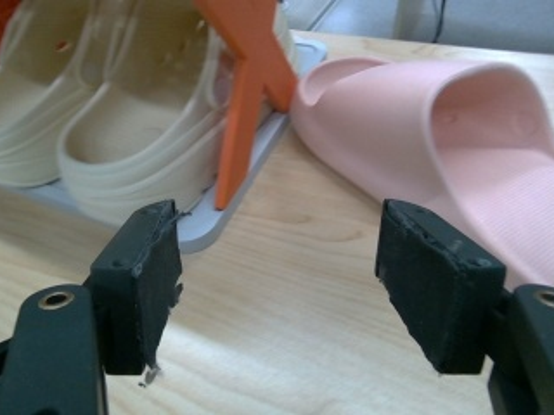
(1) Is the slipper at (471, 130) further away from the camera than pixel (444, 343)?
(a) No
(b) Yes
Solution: b
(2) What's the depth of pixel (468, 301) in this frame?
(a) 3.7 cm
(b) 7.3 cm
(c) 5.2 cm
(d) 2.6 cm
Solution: b
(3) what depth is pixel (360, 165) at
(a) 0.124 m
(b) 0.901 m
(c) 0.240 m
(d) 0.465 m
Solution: c
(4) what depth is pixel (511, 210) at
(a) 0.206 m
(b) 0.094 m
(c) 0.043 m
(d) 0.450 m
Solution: a
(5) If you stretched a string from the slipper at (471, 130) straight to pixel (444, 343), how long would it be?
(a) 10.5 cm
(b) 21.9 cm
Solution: b
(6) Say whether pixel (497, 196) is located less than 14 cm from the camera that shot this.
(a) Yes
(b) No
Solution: b
